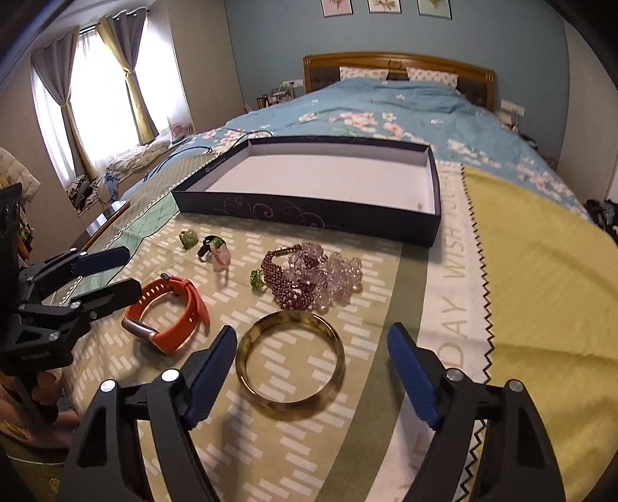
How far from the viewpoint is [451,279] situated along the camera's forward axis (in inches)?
6.12

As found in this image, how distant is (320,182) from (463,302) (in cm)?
20.7

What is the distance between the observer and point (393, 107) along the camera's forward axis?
96.6cm

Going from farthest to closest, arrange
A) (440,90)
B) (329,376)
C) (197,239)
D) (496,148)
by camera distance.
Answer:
(440,90) → (496,148) → (197,239) → (329,376)

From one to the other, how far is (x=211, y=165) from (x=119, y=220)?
193 mm

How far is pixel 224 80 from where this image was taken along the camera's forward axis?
6.569ft

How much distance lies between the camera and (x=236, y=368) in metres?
0.124

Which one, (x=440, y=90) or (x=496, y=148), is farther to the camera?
(x=440, y=90)

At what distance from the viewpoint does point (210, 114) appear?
208.5cm

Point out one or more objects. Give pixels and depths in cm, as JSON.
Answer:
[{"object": "patchwork cloth", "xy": [347, 386], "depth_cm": 11.7}, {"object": "green stone", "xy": [210, 244], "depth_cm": 19.4}]

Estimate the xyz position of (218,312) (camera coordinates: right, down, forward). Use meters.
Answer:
(-0.067, 0.033, 0.162)

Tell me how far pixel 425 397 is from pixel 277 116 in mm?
1314

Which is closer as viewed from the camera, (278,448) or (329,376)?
(278,448)

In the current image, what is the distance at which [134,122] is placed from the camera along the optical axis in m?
1.631

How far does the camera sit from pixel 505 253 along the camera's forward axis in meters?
0.164

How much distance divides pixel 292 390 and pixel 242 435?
4.0 centimetres

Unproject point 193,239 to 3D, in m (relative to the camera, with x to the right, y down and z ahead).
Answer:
(-0.119, -0.028, 0.220)

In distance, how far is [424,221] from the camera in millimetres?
166
